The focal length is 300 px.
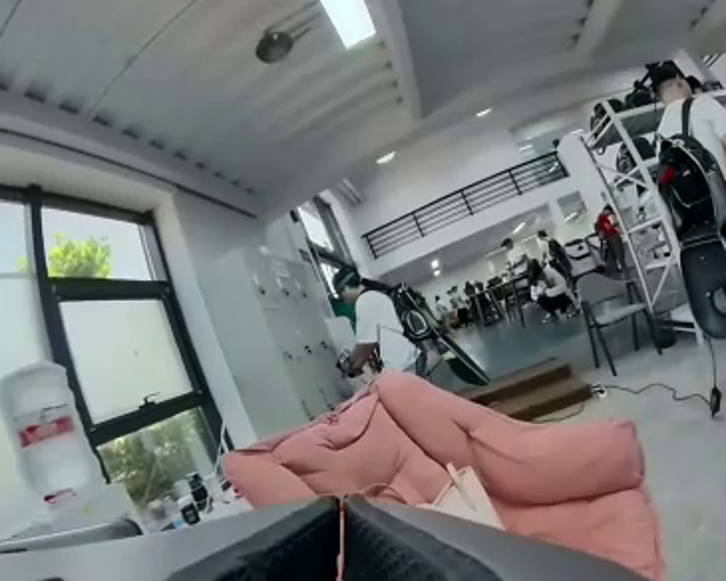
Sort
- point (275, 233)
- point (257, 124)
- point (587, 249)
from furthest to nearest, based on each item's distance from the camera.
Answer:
point (587, 249)
point (275, 233)
point (257, 124)

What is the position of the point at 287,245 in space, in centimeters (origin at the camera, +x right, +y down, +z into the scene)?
(-98.5, -60.6, 392.6)

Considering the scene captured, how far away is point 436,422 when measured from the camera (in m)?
0.800

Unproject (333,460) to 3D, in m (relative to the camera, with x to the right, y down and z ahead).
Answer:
(-0.067, 0.396, 0.626)

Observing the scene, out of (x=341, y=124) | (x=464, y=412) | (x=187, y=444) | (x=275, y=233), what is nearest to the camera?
(x=464, y=412)

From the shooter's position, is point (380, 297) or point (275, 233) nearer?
point (380, 297)

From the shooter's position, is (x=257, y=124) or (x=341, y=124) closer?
(x=257, y=124)

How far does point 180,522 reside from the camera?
1197 millimetres

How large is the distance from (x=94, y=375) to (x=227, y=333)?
89.2 centimetres

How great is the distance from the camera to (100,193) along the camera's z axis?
1.756 m

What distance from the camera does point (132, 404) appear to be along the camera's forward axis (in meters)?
1.431

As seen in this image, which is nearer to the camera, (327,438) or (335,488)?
(335,488)

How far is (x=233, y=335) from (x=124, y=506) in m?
1.304

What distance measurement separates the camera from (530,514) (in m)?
0.572

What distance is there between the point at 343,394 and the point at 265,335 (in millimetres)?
911

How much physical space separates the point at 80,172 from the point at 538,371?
3.766m

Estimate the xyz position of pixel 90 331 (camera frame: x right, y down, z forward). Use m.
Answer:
(-1.616, 0.171, 1.382)

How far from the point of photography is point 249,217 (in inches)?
128.90

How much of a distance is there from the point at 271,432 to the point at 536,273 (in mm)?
3817

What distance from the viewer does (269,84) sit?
6.752ft

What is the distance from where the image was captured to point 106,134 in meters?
1.597

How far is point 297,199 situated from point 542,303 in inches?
131.66

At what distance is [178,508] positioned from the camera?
126.9 centimetres
